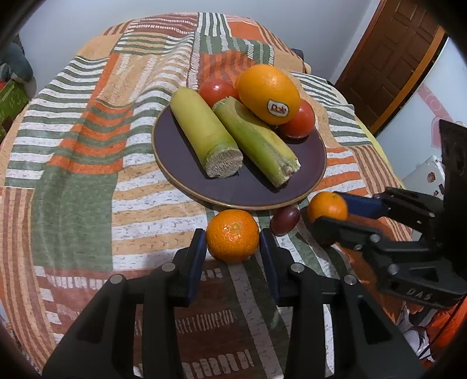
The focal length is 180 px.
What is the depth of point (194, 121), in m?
0.153
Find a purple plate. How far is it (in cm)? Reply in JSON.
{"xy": [248, 189], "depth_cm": 15.2}
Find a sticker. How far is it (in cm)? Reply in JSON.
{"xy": [278, 108], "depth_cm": 13.4}
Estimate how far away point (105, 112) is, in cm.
18.0
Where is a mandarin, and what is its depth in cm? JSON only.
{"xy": [233, 235], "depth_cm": 10.7}
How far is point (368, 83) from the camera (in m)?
1.256
